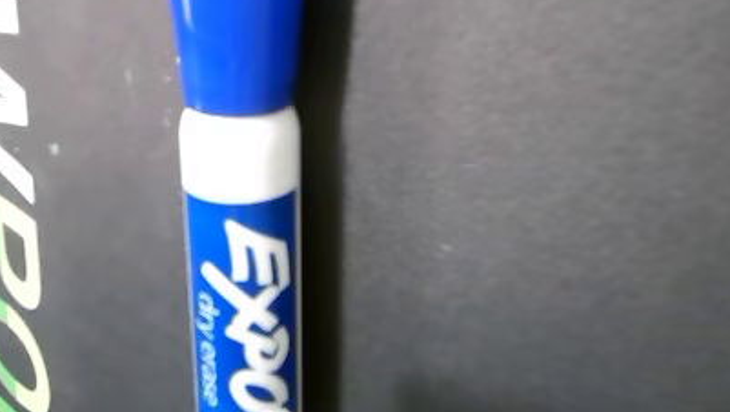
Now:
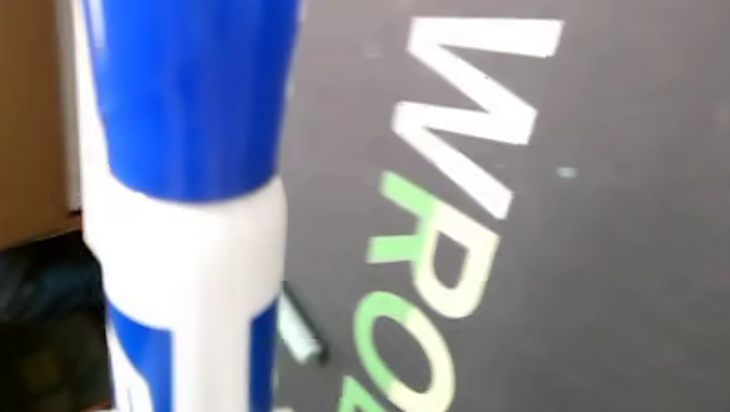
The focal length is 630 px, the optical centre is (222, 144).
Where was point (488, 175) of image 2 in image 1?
[15, 161]
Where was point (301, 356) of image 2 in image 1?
out of view
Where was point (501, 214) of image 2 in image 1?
[32, 198]
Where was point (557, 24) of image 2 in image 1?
[14, 0]
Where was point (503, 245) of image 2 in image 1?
[40, 229]
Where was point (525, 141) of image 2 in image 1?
[27, 122]
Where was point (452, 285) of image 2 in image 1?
[23, 277]
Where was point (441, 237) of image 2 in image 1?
[6, 230]
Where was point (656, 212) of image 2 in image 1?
[116, 178]
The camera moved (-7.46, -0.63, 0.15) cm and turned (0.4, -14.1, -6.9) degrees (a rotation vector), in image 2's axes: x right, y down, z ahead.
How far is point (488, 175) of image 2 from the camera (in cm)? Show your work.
In image 1: (15, 161)
Lens distortion: small
Without the rotation = (15, 161) rotated by (-0.4, 14.1, 6.9) degrees = (176, 150)
Disparity in x = 176 - 488 = -312 px
Pixels from centre = 176 - 222 = -46 px
Depth = (focal length * move right - pixels from centre * move ahead) / disparity = (630 * (-7.46) - (-46) * 0.15) / (-312) = (-4699.8 - (-6.9)) / (-312) = -4692.9 / (-312) = 15.0 cm
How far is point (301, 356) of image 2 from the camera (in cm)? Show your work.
In image 1: out of view, so can't triangulate
Depth: about 21.8 cm
